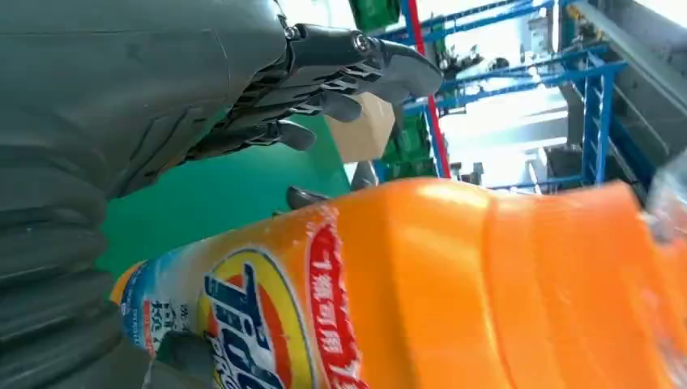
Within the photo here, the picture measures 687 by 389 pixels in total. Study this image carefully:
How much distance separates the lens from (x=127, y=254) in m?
0.364

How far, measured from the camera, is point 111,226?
35.2cm

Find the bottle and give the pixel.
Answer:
(453,301)

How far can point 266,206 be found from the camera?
61.4 cm

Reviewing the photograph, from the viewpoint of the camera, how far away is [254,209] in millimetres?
580
